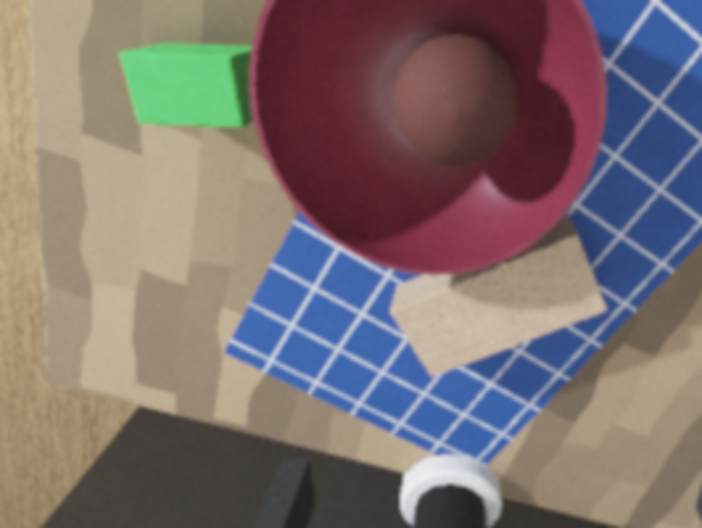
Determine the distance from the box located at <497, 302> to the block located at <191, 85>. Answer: roughly 21.1 cm
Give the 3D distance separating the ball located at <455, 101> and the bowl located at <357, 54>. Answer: roughly 8.8 cm
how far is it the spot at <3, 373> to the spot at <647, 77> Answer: roughly 178.7 cm
